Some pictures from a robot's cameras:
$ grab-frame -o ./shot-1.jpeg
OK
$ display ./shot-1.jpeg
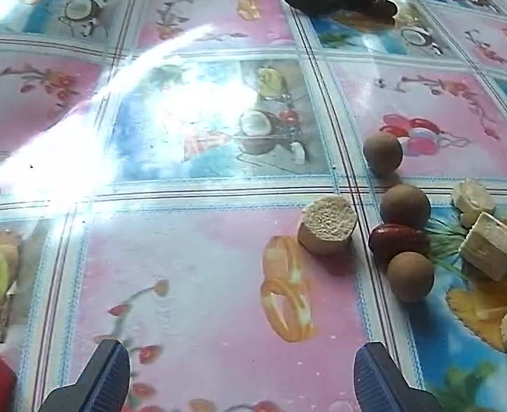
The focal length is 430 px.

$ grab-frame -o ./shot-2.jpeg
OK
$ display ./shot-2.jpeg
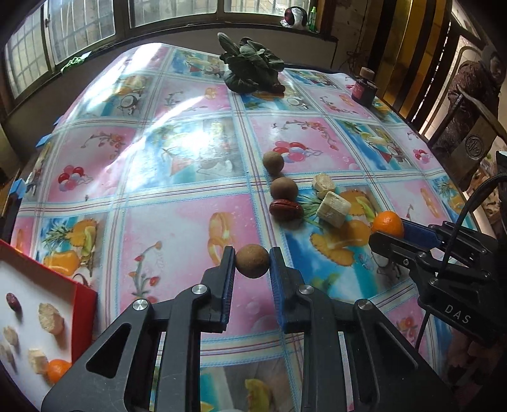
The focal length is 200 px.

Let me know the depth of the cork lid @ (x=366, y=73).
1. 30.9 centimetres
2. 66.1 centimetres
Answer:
1.
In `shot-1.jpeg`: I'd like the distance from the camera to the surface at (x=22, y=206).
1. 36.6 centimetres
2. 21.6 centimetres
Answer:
2.
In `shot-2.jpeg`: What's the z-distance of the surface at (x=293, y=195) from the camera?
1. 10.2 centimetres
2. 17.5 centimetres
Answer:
2.
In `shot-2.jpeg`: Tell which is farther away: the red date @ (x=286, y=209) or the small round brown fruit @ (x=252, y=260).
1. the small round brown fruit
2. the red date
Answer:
2.
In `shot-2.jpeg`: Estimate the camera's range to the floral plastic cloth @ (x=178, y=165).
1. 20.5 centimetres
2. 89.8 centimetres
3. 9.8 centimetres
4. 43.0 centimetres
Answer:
1.
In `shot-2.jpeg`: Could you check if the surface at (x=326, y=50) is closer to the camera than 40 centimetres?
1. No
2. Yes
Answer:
1.
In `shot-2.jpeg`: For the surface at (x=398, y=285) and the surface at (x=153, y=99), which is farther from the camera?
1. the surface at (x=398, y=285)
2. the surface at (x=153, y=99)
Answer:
2.
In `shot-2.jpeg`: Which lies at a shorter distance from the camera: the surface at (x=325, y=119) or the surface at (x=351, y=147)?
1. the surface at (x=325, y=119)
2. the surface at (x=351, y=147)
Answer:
2.
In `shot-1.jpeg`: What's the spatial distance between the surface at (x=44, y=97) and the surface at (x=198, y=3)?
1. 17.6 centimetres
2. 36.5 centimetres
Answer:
1.
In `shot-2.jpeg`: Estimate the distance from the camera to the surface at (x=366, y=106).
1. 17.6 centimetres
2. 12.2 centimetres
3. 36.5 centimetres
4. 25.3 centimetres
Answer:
3.
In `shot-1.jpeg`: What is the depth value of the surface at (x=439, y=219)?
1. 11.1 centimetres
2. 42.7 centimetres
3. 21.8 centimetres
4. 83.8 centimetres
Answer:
3.
